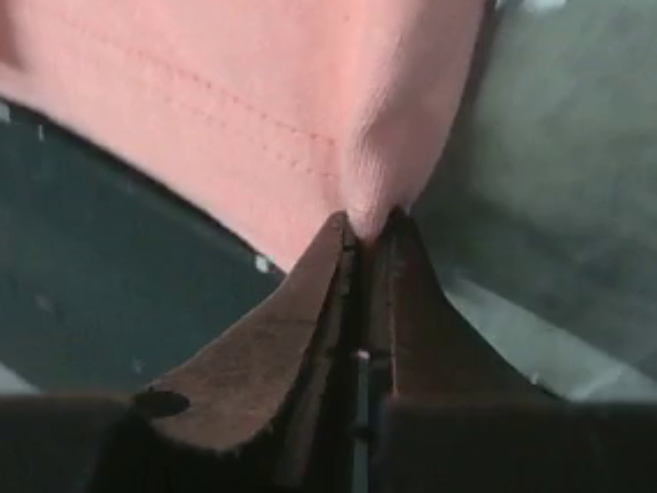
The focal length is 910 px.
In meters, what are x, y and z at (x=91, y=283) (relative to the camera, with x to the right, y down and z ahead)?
(-0.059, 0.008, 0.236)

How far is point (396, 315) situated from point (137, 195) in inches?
4.29

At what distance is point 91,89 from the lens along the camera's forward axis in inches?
7.03

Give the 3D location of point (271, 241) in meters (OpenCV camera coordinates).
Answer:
(-0.010, -0.001, 0.170)

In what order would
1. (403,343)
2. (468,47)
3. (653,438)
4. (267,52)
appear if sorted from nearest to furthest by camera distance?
1. (653,438)
2. (403,343)
3. (468,47)
4. (267,52)

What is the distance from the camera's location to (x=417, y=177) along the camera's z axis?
0.14 meters

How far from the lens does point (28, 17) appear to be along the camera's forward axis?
17.8 centimetres

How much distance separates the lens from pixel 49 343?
27.8cm

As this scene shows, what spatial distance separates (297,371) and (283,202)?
77 mm

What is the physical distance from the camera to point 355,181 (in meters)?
0.14

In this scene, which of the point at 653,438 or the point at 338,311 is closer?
the point at 653,438

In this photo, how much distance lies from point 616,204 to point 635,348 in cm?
2.7

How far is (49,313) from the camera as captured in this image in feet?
0.87

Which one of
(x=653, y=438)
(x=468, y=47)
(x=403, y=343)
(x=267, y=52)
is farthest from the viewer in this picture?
(x=267, y=52)

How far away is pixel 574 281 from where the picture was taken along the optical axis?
5.38 inches

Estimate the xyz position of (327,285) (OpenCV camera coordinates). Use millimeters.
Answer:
(0, 4, 110)

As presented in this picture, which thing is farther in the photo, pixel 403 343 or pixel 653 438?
pixel 403 343

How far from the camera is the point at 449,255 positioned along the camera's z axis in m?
0.15

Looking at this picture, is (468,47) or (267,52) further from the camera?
(267,52)

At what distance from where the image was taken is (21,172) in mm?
225

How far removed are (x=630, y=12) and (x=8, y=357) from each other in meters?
0.26

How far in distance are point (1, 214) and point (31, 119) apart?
49 mm

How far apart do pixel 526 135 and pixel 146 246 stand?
107mm
